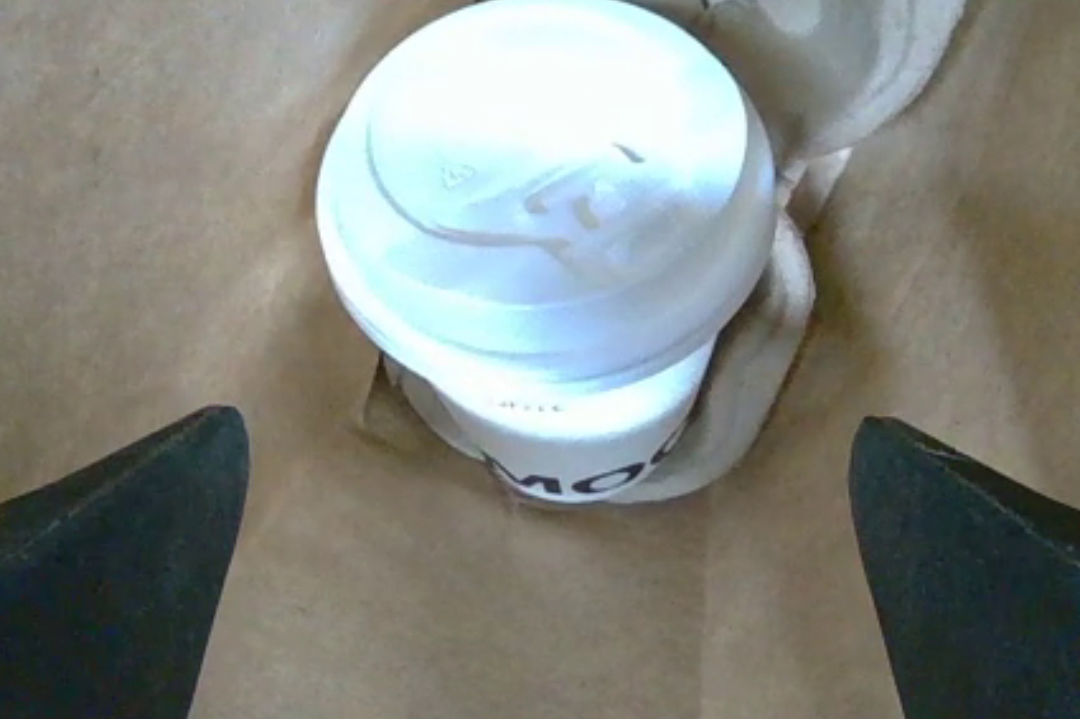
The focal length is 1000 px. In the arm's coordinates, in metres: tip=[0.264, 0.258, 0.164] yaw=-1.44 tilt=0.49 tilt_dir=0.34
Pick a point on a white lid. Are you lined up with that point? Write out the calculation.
White lid: pixel (550, 201)
Where the gripper would land: (561, 367)
Offset right in the image ≈ -0.003 m
Offset up in the image ≈ 0.025 m
Image right, in the arm's axes = (cos(yaw), sin(yaw)) = (cos(-1.44), sin(-1.44)) = (0.130, -0.991)
Image up, in the arm's axes = (-sin(yaw), cos(yaw)) = (0.991, 0.130)
Move = offset right × image right + offset up × image up = -0.003 × (0.130, -0.991) + 0.025 × (0.991, 0.130) = (0.024, 0.006) m
Goal = tip + move = (0.264, 0.258) + (0.024, 0.006) = (0.288, 0.264) m
Distance to move = √(0.024² + 0.006²) = 0.025 m
Lined up (within 0.02 m)? 0.025 ≥ 0.02, so no
